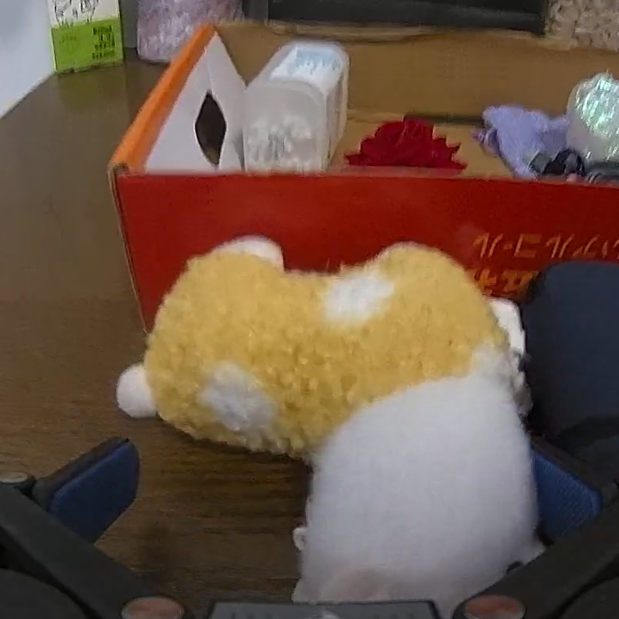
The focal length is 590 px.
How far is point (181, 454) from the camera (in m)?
0.18
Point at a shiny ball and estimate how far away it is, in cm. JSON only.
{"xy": [612, 118], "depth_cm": 29.9}
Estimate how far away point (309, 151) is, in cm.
28.8
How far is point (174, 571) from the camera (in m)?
0.15
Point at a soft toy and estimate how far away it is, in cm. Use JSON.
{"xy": [330, 376], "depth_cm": 13.4}
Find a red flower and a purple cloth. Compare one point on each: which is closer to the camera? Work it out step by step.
Red flower: pixel (408, 145), depth ≈ 28.5 cm
Purple cloth: pixel (518, 130), depth ≈ 36.2 cm
Comparison: 28.5 < 36.2
Closer to the camera: red flower
